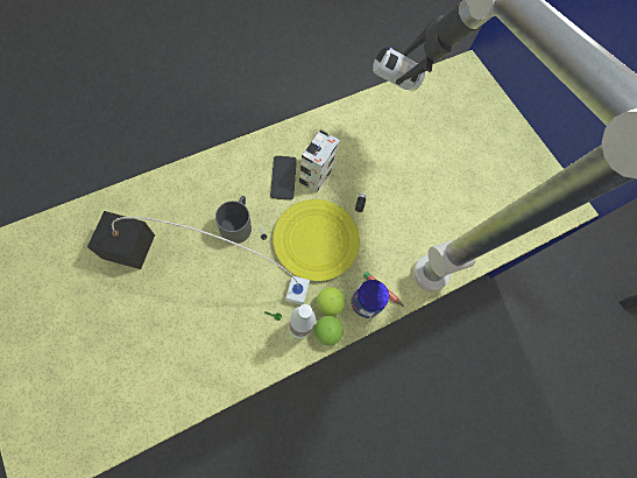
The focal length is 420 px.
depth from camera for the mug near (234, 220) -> It's 1.222 m away.
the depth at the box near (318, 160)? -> 1.141 m or so.
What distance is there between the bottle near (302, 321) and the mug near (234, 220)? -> Looks like 0.413 m.
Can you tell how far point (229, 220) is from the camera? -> The camera is 1.221 m from point (229, 220).
